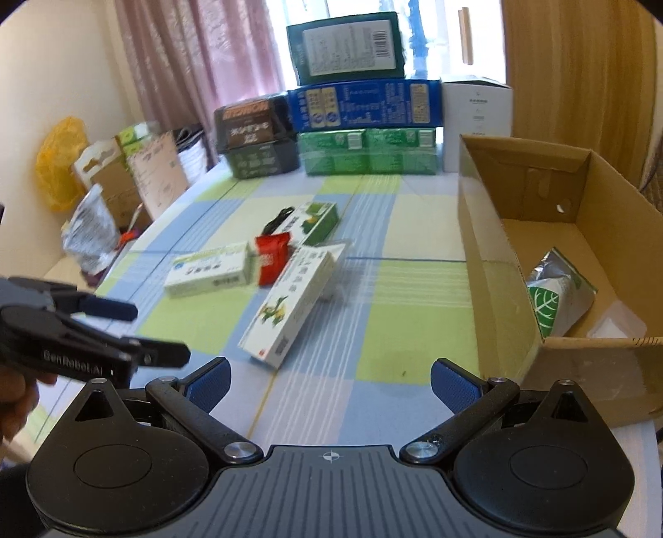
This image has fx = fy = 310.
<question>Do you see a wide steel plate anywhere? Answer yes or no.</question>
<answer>No.</answer>
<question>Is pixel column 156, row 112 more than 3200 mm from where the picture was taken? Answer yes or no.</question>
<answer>No.</answer>
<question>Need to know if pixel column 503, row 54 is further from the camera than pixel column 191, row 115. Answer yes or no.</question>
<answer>No.</answer>
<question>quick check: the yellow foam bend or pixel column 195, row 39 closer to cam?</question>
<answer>No yellow foam bend in view, so I can't say.</answer>
